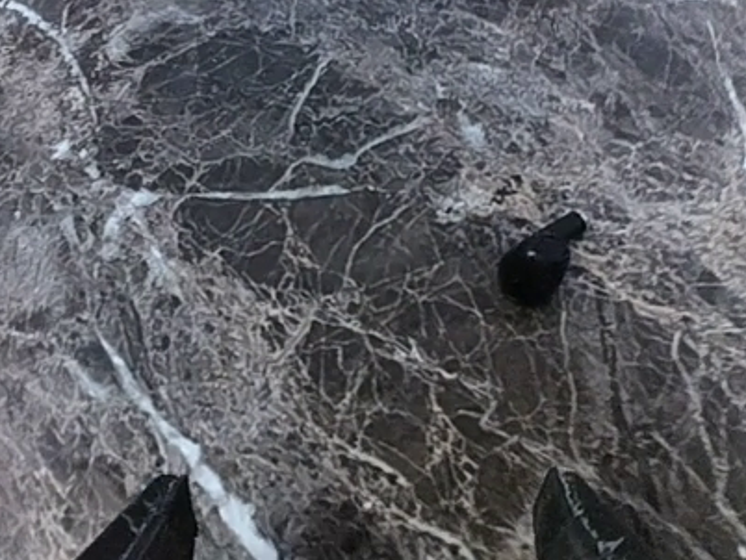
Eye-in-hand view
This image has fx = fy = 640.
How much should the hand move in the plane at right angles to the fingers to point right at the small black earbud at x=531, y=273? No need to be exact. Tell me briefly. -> 39 mm to the right and 7 mm up, roughly.
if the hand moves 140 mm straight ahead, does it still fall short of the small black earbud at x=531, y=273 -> no
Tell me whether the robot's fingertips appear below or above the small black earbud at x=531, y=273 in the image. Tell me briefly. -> In the image, the robot's fingertips are below the small black earbud at x=531, y=273.
